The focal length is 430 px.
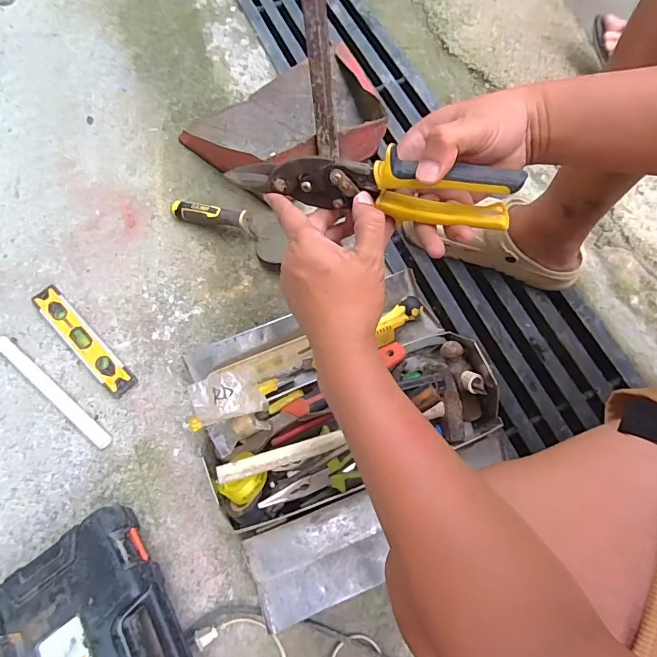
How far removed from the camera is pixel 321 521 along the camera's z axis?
55.7 cm

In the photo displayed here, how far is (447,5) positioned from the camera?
94.6 cm

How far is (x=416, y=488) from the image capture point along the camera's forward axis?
0.290 metres

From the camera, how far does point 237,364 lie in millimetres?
616

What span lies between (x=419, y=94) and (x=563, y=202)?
421 mm

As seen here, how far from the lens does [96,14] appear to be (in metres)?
0.909

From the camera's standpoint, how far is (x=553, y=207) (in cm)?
58.4

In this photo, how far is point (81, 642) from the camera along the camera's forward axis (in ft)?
1.490

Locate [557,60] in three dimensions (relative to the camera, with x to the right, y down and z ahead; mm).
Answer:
(482, -564, 911)

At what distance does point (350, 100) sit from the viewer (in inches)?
31.73

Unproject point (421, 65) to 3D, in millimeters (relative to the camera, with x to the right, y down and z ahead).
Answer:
(187, -528, 867)

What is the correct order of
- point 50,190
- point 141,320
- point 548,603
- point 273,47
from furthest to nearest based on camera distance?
1. point 273,47
2. point 50,190
3. point 141,320
4. point 548,603

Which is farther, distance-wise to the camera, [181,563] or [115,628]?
[181,563]

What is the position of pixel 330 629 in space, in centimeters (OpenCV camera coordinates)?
(0.3, 37.3, 53.6)

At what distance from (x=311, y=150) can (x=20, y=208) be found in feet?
1.664

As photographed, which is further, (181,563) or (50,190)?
(50,190)

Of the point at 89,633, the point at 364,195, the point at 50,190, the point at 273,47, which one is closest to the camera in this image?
the point at 364,195

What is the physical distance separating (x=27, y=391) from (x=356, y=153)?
0.627 m

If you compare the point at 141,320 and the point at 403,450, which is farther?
the point at 141,320

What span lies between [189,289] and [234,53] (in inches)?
20.71

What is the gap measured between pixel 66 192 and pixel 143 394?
15.73 inches

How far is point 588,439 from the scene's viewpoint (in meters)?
0.381

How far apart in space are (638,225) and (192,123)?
0.832 metres
